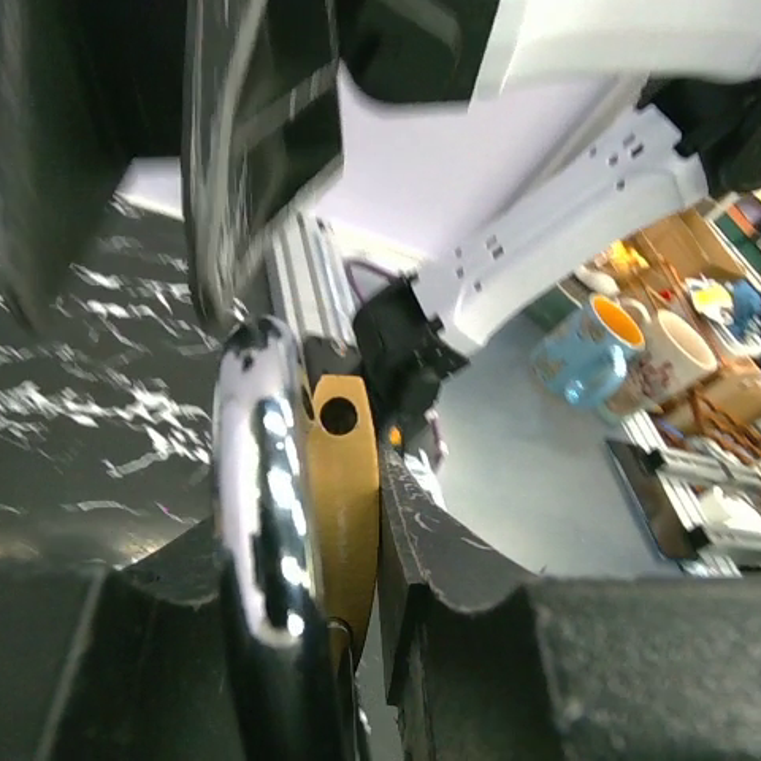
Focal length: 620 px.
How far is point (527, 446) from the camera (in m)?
0.700
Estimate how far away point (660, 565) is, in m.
0.685
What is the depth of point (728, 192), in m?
0.370
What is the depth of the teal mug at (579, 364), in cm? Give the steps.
Real span ~ 13.5 cm
Endpoints: (552, 392), (630, 315)
Span in the image = sqrt((630 - 552)**2 + (392 - 315)**2) = 110 px
Depth = focal length * real span / span in the image = 620 * 13.5 / 110 = 76.1 cm
